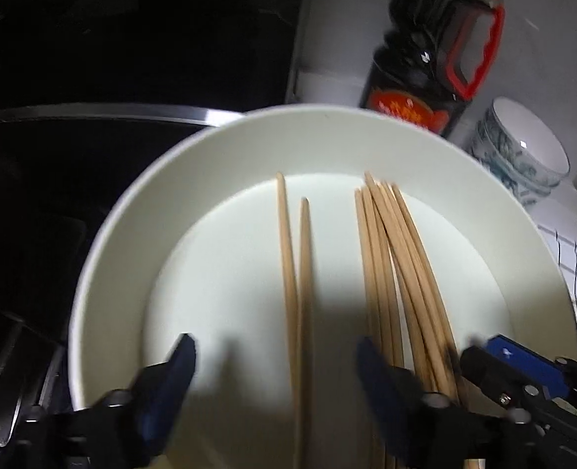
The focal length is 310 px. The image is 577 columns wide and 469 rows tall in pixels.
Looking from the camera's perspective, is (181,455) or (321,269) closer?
(181,455)

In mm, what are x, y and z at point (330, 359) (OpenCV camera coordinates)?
(24, 69, 160)

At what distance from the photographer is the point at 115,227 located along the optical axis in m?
0.12

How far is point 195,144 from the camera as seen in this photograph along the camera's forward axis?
0.16m

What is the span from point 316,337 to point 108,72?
335 mm

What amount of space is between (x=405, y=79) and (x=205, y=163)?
0.18 meters

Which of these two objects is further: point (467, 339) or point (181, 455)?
point (467, 339)

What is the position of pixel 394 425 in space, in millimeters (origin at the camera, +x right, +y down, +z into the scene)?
(32, 56, 74)

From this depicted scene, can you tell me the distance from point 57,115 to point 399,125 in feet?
1.30

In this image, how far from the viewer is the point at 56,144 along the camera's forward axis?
0.27 metres

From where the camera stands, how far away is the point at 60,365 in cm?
14.8

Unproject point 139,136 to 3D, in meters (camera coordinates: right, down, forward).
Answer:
(-0.152, -0.105, 0.280)

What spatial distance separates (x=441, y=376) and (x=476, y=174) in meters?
0.15

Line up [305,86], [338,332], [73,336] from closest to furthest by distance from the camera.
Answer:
1. [73,336]
2. [338,332]
3. [305,86]

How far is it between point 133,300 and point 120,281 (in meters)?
0.02

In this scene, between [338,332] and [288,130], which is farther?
[288,130]

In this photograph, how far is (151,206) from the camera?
0.15 meters

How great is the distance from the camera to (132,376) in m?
0.13

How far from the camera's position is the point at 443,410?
0.07 m

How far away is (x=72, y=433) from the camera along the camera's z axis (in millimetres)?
54

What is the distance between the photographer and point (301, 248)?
0.20 metres

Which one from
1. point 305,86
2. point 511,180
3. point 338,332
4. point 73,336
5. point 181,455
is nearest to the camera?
point 73,336

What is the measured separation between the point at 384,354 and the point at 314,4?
334 millimetres
